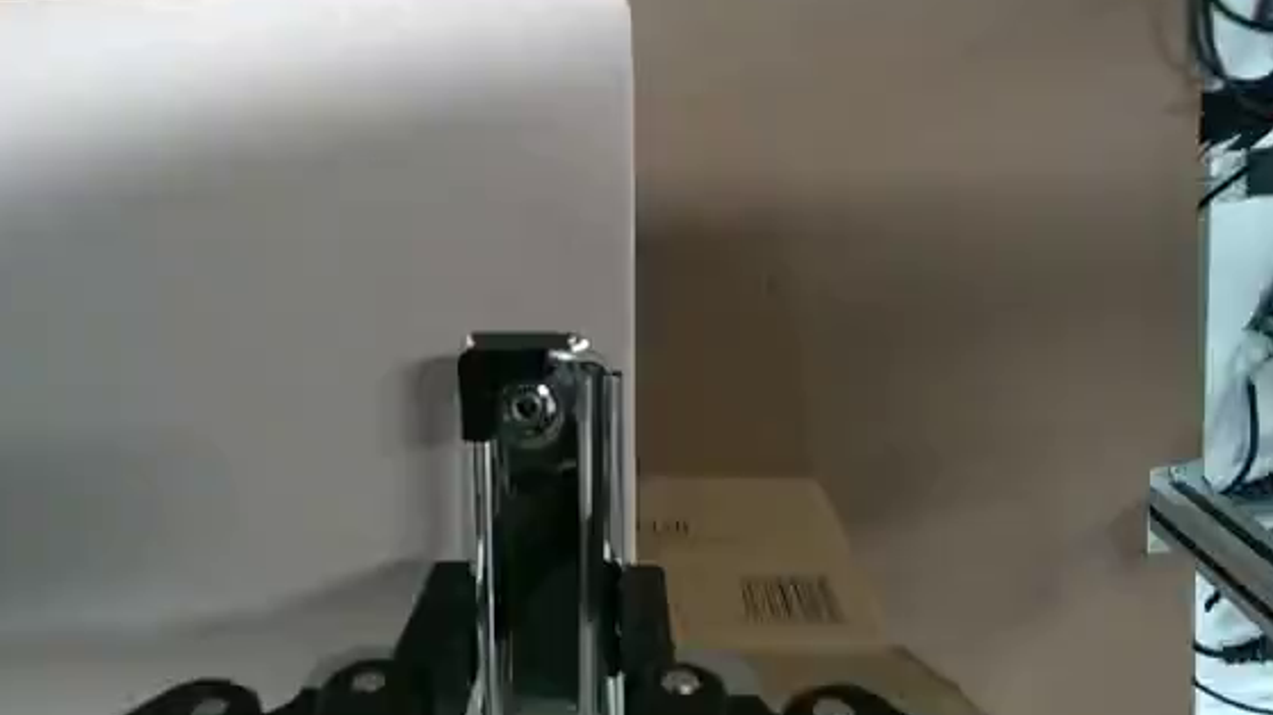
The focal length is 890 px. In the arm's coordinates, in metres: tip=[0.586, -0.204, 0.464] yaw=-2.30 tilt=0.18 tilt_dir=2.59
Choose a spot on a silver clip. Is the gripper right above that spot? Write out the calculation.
Silver clip: at (531, 520)
Going straight down, the gripper lands at: (551, 611)
Error right in the picture ≈ -0.003 m
Error up in the picture ≈ 0.021 m
Picture right, in the arm's axes = (cos(yaw), sin(yaw)) = (cos(-2.30), sin(-2.30)) = (-0.666, -0.746)
Picture up, in the arm's axes = (-sin(yaw), cos(yaw)) = (0.746, -0.666)
Move = error right * picture right + error up * picture up = -0.003 * (-0.666, -0.746) + 0.021 * (0.746, -0.666) = (0.018, -0.012) m
Goal = tip + move = (0.586, -0.204) + (0.018, -0.012) = (0.604, -0.216) m
Length of the move = sqrt(0.018^2 + (-0.012)^2) = 0.022 m
Lined up (within 0.02 m)? 0.022 >= 0.02, so no
